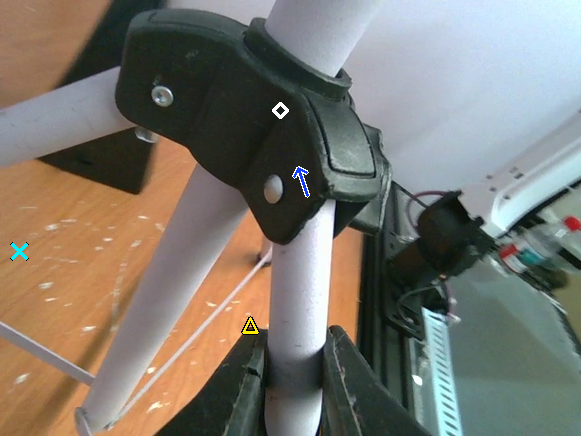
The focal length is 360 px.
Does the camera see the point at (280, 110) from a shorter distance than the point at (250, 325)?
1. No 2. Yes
2
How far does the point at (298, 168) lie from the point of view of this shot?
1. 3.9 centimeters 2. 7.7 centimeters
2
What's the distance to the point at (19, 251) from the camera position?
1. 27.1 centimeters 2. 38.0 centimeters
1
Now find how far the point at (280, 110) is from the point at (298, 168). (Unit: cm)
1.4 centimeters
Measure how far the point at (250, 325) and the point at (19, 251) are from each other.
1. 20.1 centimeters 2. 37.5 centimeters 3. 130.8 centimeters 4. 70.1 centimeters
1
